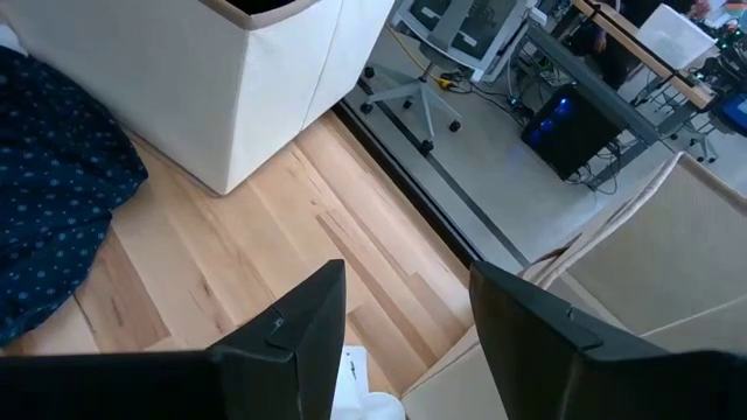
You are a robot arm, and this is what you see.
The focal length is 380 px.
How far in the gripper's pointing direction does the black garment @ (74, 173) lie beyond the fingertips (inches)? About 7.3 inches
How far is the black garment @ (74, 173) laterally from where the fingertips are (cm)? 24.9 centimetres to the left
